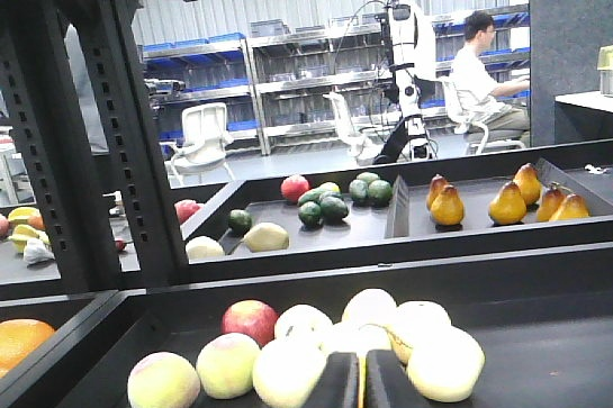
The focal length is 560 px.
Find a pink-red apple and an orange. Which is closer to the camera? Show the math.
Pink-red apple: at (296, 184), depth ≈ 154.6 cm
Orange: at (20, 334), depth ≈ 73.6 cm
Depths: 73.6 < 154.6
Answer: orange
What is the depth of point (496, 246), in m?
0.93
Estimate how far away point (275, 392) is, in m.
0.60
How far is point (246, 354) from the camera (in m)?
0.67
